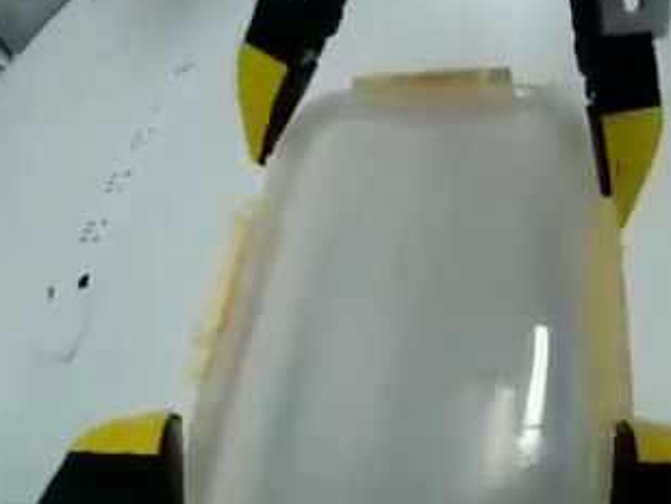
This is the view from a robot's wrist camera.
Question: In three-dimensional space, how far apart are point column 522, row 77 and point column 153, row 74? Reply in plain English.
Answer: About 32.7 cm.

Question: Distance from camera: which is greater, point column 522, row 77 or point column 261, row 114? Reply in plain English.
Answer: Point column 522, row 77 is further.

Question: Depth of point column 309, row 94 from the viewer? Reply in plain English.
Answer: Roughly 29.3 cm from the viewpoint.

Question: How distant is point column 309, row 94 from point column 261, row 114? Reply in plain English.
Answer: That's roughly 15.4 cm.

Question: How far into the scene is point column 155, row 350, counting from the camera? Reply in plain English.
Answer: 22.6 cm, roughly.

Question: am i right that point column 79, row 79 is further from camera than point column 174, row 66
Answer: Yes.

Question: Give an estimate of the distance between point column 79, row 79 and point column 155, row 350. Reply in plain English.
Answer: It's about 40.6 cm.

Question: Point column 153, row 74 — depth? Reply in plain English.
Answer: Point column 153, row 74 sits about 38.8 cm away.

